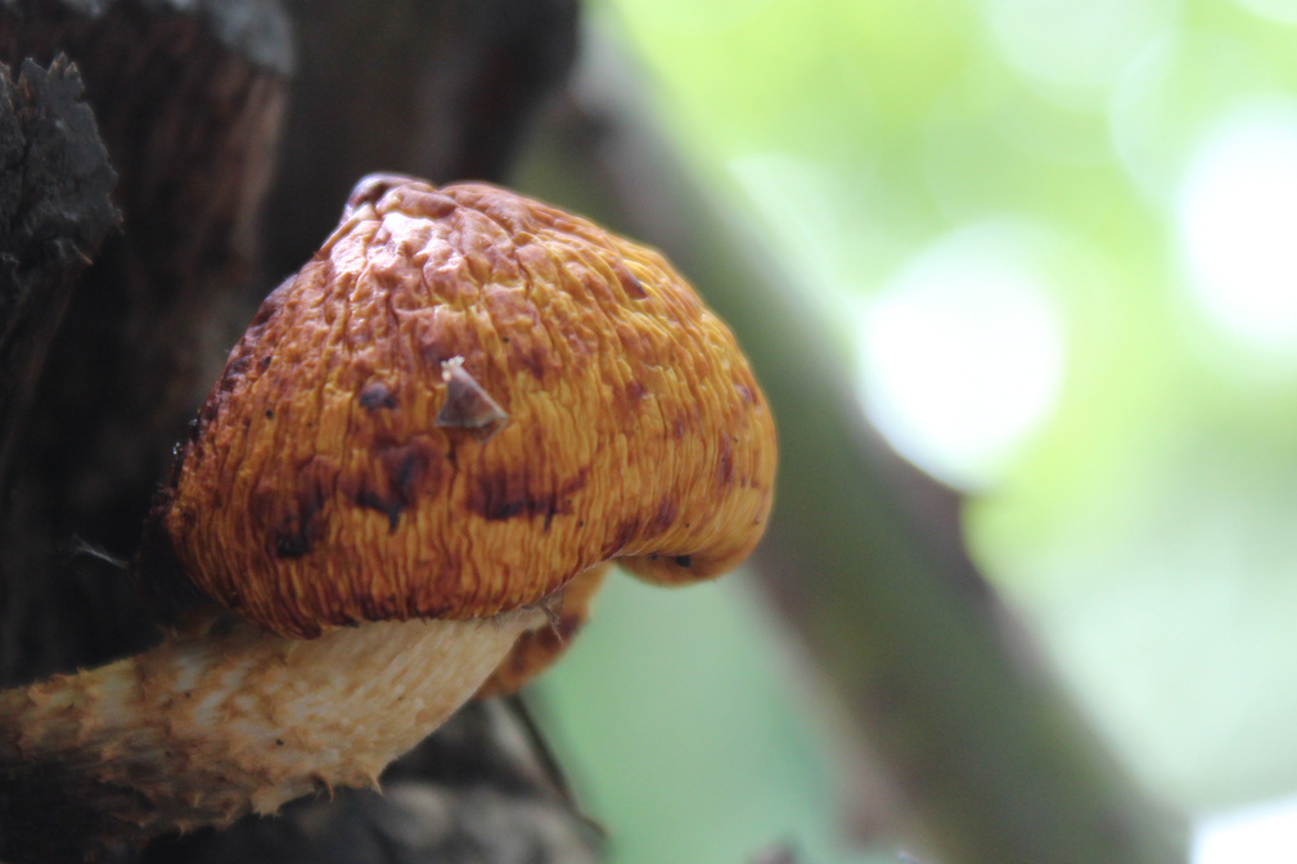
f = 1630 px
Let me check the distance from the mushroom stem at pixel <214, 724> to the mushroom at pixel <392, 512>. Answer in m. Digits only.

0.033

